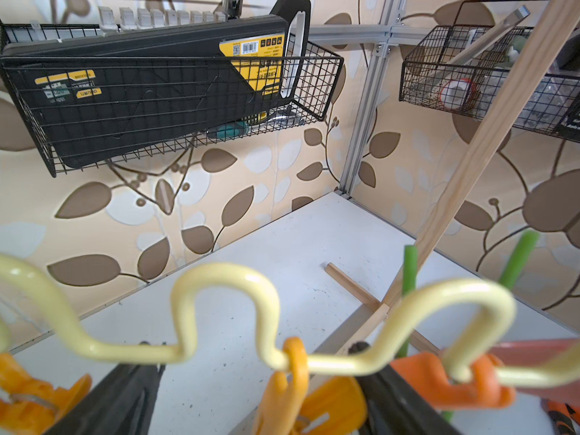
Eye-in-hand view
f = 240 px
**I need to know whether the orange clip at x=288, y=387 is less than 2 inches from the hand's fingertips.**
Yes.

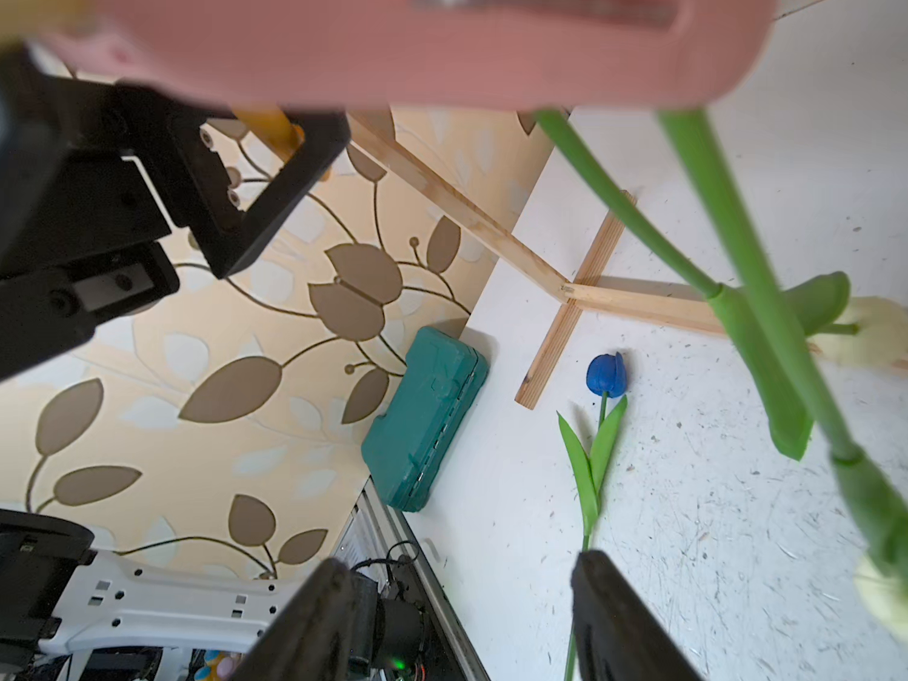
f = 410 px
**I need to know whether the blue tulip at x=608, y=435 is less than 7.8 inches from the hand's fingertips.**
No.

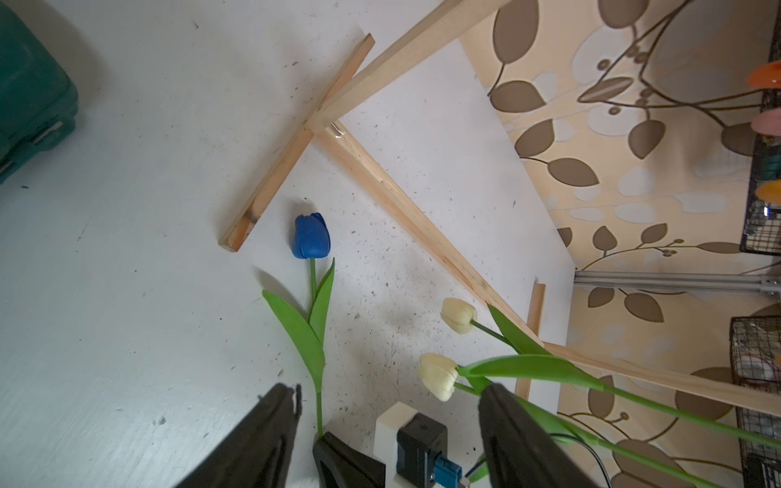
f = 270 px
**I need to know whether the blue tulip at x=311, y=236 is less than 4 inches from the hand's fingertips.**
No.

